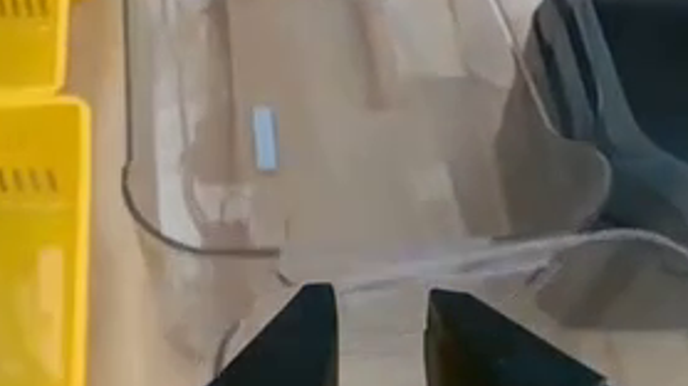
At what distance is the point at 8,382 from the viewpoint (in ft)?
1.039

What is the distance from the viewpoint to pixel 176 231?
37.0 centimetres

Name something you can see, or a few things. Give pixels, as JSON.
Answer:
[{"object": "large clear basket", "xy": [298, 97]}]

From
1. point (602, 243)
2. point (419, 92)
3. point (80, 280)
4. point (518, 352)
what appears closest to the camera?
point (518, 352)

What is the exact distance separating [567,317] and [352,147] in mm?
134

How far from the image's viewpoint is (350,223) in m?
0.387

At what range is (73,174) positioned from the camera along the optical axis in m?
0.352

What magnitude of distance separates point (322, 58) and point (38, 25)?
155mm

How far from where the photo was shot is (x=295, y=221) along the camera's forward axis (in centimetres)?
38.3

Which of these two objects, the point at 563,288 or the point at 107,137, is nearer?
the point at 563,288

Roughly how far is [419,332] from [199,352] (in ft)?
0.319

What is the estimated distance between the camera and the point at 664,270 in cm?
32.8

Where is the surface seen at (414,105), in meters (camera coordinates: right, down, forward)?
(0.038, -0.048, 0.439)

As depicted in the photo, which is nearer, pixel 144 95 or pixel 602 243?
pixel 602 243

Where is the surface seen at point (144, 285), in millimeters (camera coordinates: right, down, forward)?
(-88, 41, 352)

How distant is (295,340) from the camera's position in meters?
0.087

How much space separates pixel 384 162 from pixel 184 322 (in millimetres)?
133

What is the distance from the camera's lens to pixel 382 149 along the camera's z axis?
417 mm
